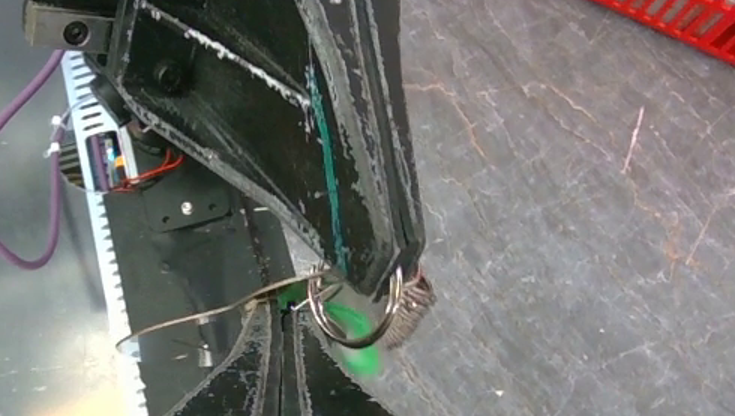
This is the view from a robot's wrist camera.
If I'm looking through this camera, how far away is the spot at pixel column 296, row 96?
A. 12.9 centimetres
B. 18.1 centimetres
A.
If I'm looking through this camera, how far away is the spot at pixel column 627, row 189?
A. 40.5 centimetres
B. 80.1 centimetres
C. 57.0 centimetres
C.
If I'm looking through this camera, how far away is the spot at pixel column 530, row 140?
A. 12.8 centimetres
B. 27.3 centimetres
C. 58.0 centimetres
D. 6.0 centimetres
C.
